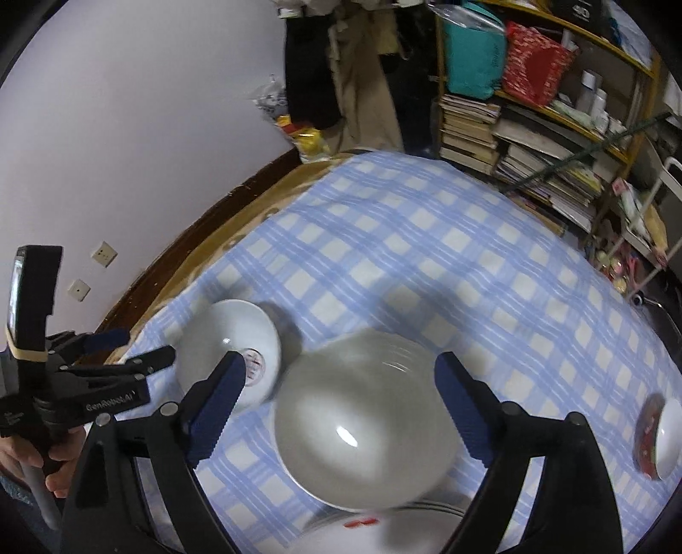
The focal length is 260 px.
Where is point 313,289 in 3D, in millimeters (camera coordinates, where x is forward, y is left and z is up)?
(284, 30, -8)

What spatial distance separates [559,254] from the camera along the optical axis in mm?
254

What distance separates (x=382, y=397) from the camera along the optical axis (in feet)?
0.60

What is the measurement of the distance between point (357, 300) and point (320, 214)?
0.15 meters

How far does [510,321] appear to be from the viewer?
229 millimetres

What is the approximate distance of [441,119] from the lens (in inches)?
29.22

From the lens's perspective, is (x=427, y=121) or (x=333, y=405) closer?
(x=333, y=405)

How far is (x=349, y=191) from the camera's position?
14.81 inches

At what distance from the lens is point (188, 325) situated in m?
0.23

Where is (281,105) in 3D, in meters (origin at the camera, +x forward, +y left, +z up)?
(0.778, 0.214, 0.641)

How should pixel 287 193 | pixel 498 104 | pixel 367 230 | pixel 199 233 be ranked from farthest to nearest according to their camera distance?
1. pixel 199 233
2. pixel 498 104
3. pixel 287 193
4. pixel 367 230

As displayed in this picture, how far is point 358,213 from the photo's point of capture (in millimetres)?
335

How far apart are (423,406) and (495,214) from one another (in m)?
0.27

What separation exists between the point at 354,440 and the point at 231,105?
1.08 meters

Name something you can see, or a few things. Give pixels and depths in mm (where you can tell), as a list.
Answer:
- emblem bowl (230,340): 259 mm
- large bowl (367,418)
- red-and-white bowl (656,439)

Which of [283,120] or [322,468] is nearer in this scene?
[322,468]

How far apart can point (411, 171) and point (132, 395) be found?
42.9 cm

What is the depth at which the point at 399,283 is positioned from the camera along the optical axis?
0.27 meters
